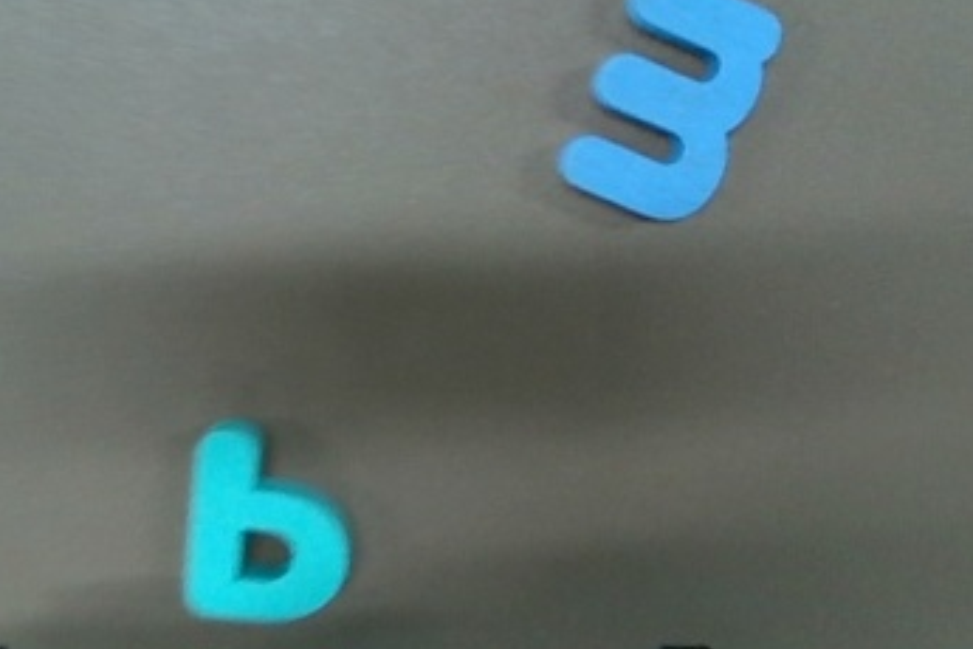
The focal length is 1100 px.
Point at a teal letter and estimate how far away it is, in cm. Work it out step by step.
Location: (232, 500)
Edges: (191, 517), (346, 528)
Size in pixels = sqrt((346 - 191)^2 + (528 - 517)^2) = 155 px
Actual size: about 2.5 cm
Depth = focal length * actual size / size in pixels = 1100 * 2.5 / 155 = 17.7 cm
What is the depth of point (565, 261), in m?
0.179
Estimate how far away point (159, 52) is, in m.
0.171
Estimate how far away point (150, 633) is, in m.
0.183
